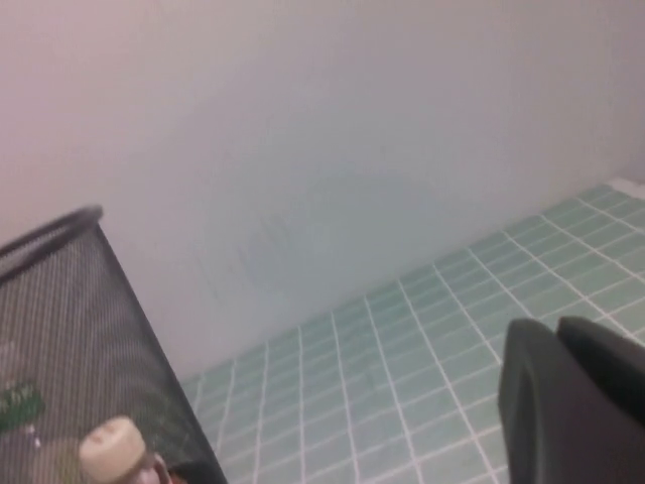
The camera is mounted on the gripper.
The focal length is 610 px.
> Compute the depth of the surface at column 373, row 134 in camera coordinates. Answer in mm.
718 mm
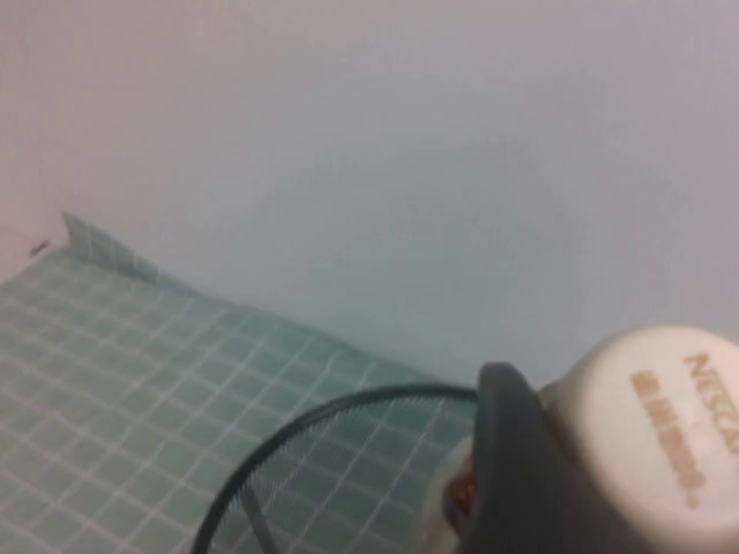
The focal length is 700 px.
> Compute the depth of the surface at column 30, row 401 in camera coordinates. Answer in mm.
832 mm
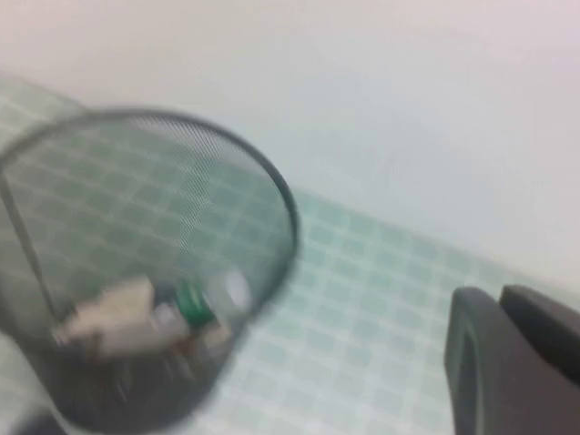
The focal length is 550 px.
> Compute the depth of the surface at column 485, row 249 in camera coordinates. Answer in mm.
747 mm
